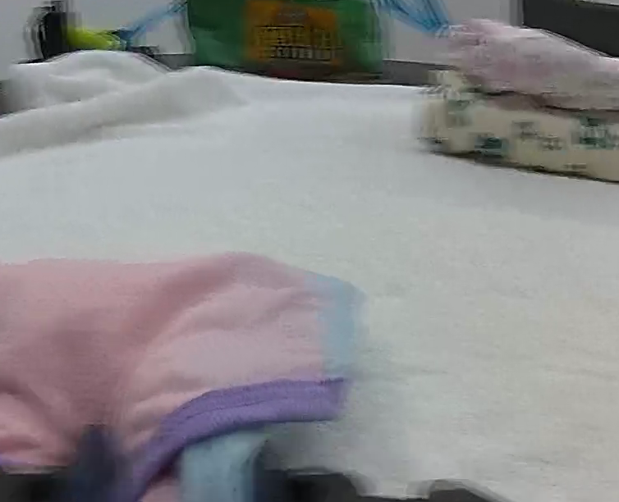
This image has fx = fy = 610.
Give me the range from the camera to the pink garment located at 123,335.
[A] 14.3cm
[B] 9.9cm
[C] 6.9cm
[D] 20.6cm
[A]
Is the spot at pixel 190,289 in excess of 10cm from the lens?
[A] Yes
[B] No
[A]
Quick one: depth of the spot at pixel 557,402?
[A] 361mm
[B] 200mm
[B]
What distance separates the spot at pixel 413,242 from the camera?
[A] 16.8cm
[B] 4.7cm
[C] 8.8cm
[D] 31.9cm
[D]
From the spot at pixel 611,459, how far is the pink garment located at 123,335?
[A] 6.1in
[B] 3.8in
[A]
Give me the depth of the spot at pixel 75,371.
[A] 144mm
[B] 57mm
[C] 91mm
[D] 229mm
[A]
